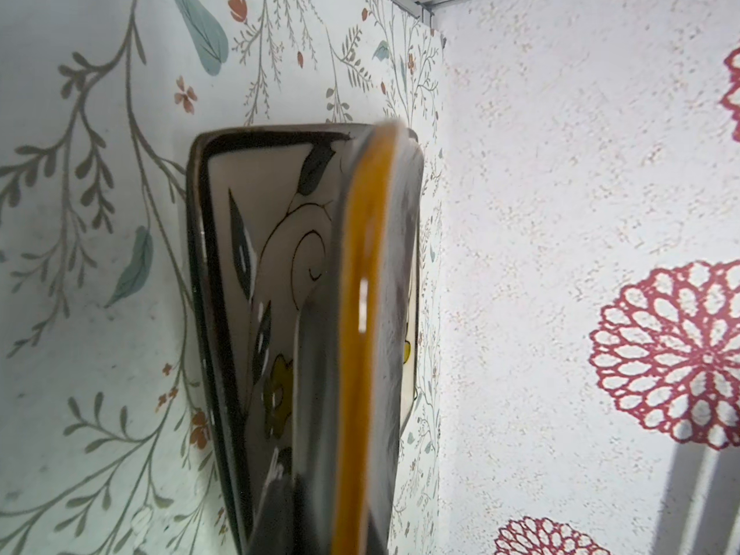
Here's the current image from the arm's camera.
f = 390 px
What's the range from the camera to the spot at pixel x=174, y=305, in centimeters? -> 14.0cm
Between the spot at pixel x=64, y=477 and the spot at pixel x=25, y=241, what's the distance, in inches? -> 2.7in
